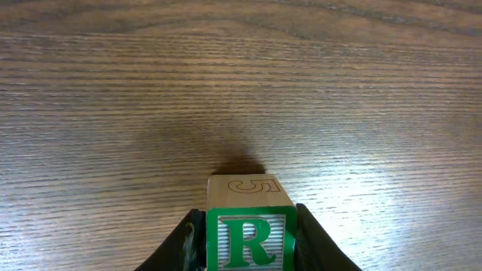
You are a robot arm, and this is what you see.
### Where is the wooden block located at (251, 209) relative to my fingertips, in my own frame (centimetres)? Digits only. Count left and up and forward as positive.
-0.4, +1.7, -1.2

